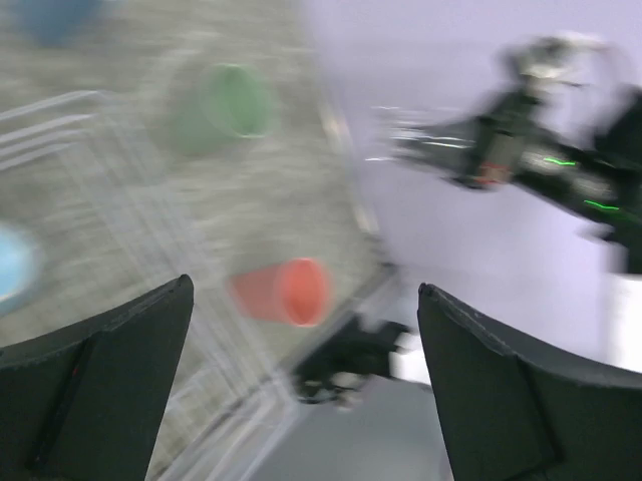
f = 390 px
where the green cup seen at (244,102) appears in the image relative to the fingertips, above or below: above
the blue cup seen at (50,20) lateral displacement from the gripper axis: left 0.264 m
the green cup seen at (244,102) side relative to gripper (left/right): left
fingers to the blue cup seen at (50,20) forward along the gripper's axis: 0.328 m
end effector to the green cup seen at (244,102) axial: 0.379 m
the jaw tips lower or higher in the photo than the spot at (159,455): higher
